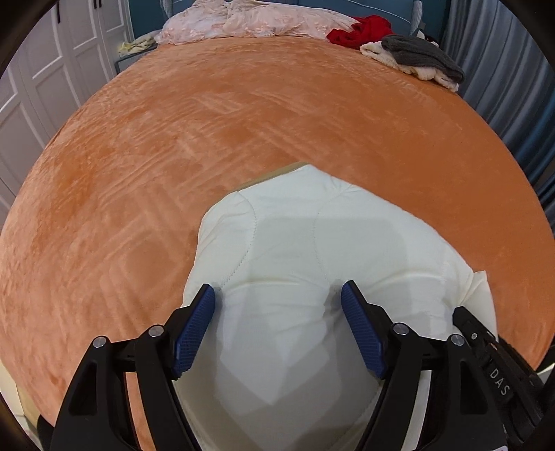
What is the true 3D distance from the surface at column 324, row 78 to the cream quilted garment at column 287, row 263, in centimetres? 50.8 centimeters.
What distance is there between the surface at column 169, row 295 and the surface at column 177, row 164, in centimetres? 16.7 centimeters.
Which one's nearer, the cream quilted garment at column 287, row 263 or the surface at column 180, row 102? The cream quilted garment at column 287, row 263.
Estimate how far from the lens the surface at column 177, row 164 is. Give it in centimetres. 24.7 centimeters.
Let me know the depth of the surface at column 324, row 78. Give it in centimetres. 41.9 centimeters.
